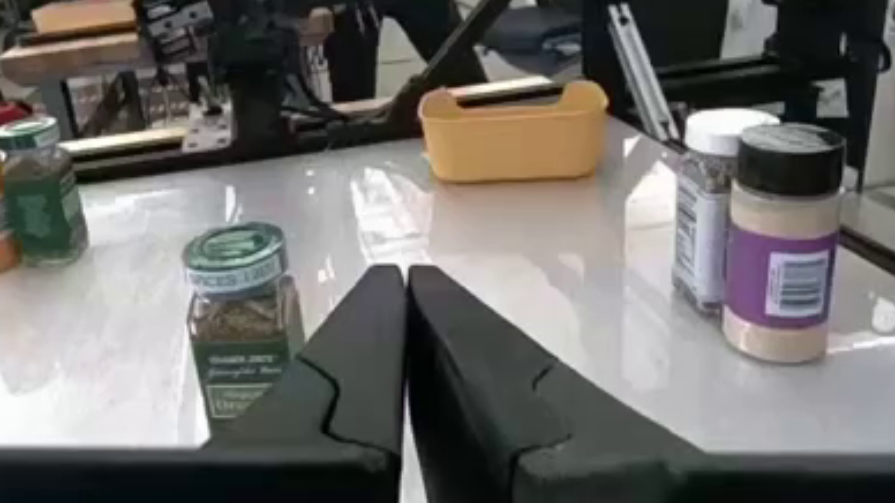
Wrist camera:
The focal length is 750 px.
Given the green lid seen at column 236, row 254 and the green-lidded spice jar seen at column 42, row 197, the object that is smaller in reality is the green lid.
The green lid, when compared with the green-lidded spice jar in the photo, sits on the right.
toward the green lid, the camera-relative depth direction for the green-lidded spice jar: closer
